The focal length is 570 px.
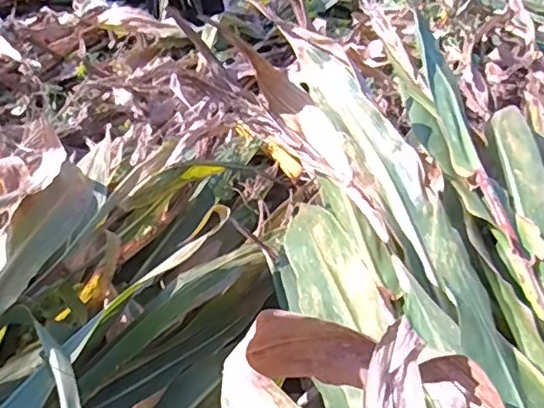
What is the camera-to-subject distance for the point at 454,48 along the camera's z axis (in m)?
2.11

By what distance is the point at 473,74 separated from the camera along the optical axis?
1911mm

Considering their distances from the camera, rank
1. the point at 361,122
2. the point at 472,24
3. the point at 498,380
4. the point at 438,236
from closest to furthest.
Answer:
the point at 498,380 → the point at 438,236 → the point at 361,122 → the point at 472,24

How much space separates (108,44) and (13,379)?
2227 millimetres

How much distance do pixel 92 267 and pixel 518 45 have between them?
2054mm

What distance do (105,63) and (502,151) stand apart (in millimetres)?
2062

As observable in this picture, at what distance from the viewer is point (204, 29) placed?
2357 millimetres

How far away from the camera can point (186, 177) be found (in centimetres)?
126.9

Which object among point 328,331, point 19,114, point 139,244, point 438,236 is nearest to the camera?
point 328,331

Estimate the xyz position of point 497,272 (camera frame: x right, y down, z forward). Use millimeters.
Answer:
(274, 83, 690)

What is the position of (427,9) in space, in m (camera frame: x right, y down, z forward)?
(0.684, -0.853, 2.491)

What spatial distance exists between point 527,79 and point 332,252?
1.36m

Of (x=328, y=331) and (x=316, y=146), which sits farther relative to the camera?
(x=316, y=146)

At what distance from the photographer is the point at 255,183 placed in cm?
151.0

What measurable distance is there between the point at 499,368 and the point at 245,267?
0.57 m

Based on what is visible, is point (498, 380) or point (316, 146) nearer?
point (498, 380)

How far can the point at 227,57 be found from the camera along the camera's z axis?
7.976 feet

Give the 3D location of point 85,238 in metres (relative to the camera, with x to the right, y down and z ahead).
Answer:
(-0.317, 0.058, 0.963)

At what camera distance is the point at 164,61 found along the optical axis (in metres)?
2.22

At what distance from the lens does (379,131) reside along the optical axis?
32.62 inches

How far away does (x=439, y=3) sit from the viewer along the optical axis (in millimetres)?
2543

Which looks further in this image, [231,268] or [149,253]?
[149,253]

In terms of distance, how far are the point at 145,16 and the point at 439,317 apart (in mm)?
2135
